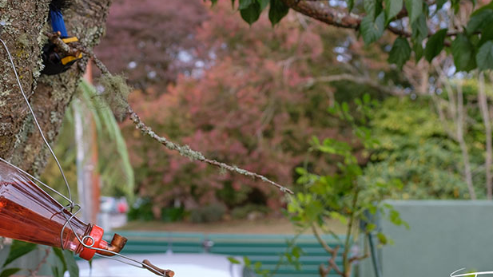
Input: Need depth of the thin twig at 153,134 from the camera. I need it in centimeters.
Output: About 93.4 cm
